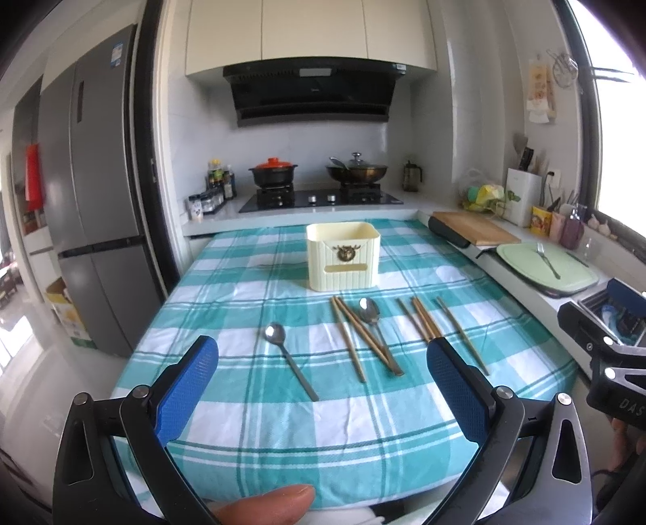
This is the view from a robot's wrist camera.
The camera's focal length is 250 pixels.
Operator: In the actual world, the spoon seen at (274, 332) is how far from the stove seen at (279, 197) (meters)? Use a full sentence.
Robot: The direct distance between the spoon seen at (274, 332) and the stove seen at (279, 197) works out to 0.884 m.
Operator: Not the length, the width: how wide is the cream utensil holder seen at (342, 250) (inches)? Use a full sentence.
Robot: The width of the cream utensil holder seen at (342, 250) is 6.2 in.
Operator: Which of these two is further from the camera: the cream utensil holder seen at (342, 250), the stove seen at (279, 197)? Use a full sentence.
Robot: Out of the cream utensil holder seen at (342, 250) and the stove seen at (279, 197), the one further from the camera is the stove.
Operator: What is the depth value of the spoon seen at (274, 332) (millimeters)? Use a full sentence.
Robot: From where the picture was taken, the spoon seen at (274, 332) is about 427 mm away.
